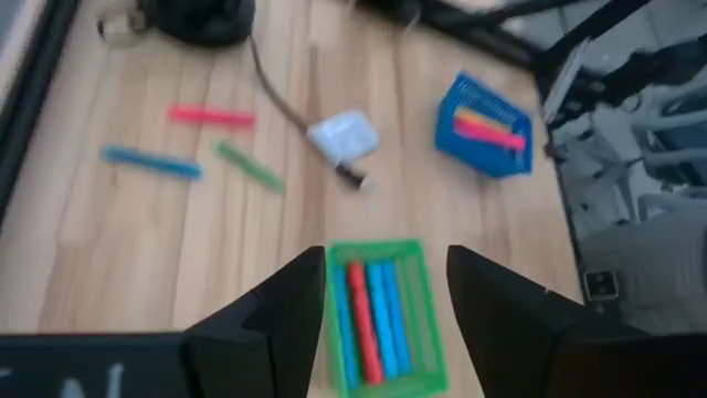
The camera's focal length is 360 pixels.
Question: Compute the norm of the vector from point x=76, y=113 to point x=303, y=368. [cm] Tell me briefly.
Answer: Straight-line distance, point x=76, y=113 to point x=303, y=368: 37.4 cm.

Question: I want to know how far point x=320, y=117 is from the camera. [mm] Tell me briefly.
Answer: Along the camera's viewing axis, point x=320, y=117 is 452 mm out.

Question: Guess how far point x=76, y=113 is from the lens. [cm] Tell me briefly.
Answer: The range from the camera to point x=76, y=113 is 33.1 cm.

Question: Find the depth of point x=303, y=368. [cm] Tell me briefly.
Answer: The estimated depth of point x=303, y=368 from the camera is 7.9 cm.

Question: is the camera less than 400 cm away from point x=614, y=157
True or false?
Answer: true

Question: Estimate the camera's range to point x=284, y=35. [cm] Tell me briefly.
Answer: The estimated depth of point x=284, y=35 from the camera is 46.9 cm.

